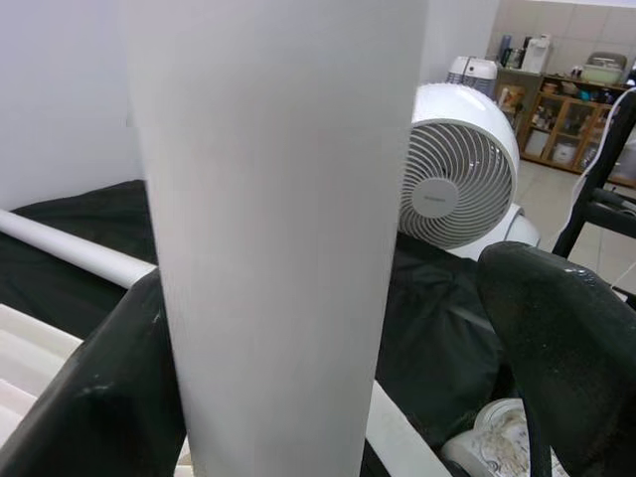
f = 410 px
hey which is further back, the spot at 501,269 or the spot at 213,303
the spot at 501,269
Say which is nearer to the lens: the spot at 489,284 or the spot at 452,384.
the spot at 489,284
Range to the spot at 496,207? No need to be exact.
70 cm
